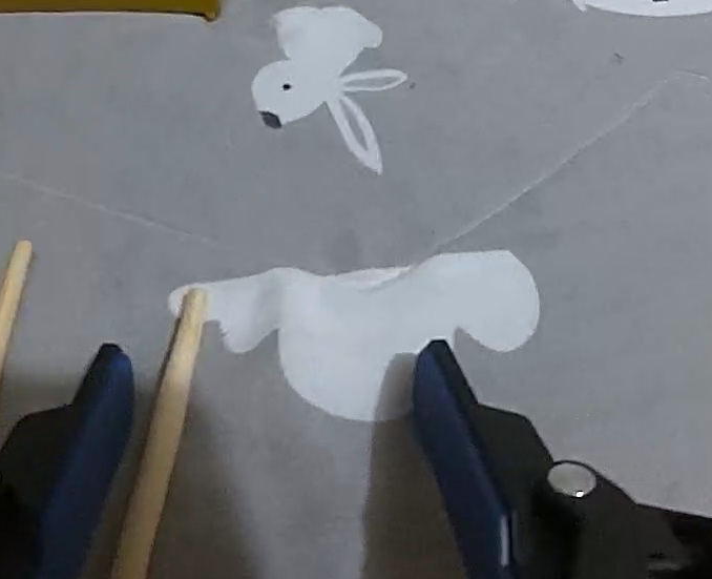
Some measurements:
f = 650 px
What's the straight distance from the surface at x=531, y=337 over to the surface at x=657, y=125, in centimetres? roughly 8.9 centimetres
I want to know how far the surface at x=626, y=244 is from the surface at x=674, y=194. I need it in centimetres. roughly 2.7 centimetres
Compared with the surface at x=499, y=49, is the surface at x=531, y=337 closer to the camera? (yes/no) yes
Estimate, in the real 3D scene, the distance from the surface at x=499, y=49 to the surface at x=186, y=285. I need it in centimetres. roughly 12.0 centimetres
